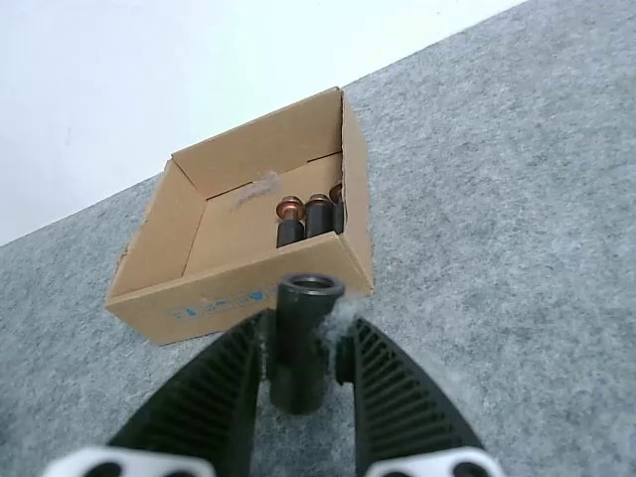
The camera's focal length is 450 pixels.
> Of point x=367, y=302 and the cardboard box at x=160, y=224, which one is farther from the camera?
The cardboard box at x=160, y=224
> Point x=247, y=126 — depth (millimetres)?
346 millimetres
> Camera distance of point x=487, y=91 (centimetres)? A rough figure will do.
31 centimetres
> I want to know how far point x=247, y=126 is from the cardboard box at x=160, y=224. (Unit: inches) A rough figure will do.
4 inches
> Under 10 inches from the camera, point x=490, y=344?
Yes
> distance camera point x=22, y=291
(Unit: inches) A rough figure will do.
17 inches
